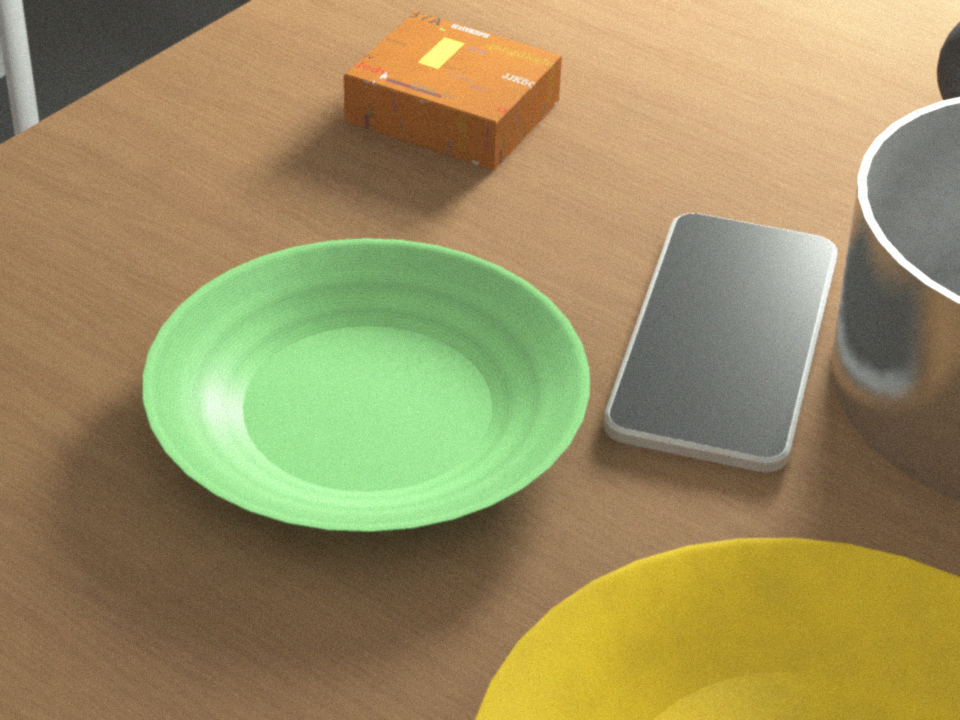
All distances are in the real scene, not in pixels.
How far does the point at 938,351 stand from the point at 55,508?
0.349 m

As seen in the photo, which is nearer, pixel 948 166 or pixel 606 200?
pixel 948 166

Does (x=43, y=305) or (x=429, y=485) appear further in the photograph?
(x=43, y=305)

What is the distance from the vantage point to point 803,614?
725 mm

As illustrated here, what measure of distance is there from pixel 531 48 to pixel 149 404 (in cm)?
31.1

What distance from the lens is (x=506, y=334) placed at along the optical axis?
33.21 inches

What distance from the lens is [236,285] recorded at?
2.796ft

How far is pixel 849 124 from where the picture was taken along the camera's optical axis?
39.27 inches

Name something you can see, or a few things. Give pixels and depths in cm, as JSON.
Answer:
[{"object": "box", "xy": [452, 89], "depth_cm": 96.0}]

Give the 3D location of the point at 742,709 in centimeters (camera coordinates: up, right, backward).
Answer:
(-12.4, 9.3, -70.0)

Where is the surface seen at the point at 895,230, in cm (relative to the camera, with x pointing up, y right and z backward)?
(5.7, 18.3, -86.7)

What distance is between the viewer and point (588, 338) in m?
0.862

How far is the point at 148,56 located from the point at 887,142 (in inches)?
74.76

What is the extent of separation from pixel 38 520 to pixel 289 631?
4.57 inches

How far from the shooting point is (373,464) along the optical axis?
2.595 feet

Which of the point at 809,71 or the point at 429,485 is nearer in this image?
the point at 429,485

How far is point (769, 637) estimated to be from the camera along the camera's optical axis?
720 mm

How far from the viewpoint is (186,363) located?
817 millimetres
